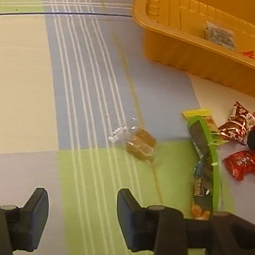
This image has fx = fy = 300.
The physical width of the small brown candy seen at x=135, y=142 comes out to 0.9 inches.
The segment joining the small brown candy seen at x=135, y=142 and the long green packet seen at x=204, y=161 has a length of 2.3 inches.
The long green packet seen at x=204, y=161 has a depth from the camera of 8.8 inches.
